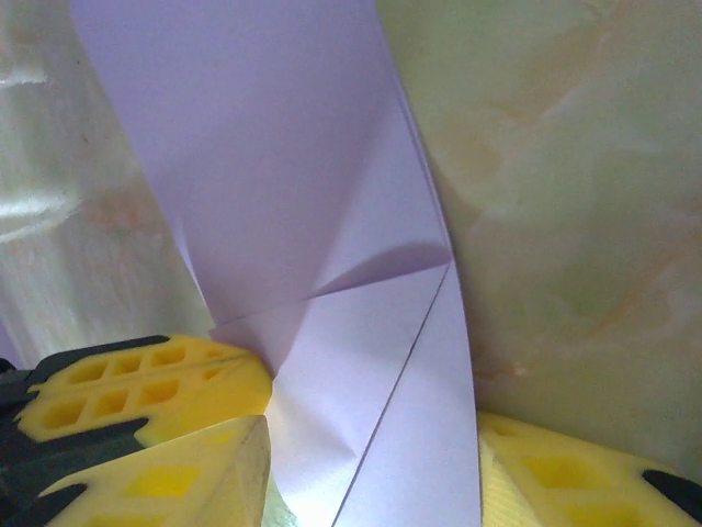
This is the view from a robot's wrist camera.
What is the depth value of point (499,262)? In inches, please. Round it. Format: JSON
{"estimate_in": 3}
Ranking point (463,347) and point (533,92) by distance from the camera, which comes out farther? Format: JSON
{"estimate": "point (463,347)"}
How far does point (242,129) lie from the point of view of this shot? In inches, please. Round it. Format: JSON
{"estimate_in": 4}
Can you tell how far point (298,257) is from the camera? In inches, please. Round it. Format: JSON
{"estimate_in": 4}
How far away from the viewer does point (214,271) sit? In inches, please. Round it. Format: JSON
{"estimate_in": 6}
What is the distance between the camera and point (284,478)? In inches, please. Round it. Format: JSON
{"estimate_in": 6}
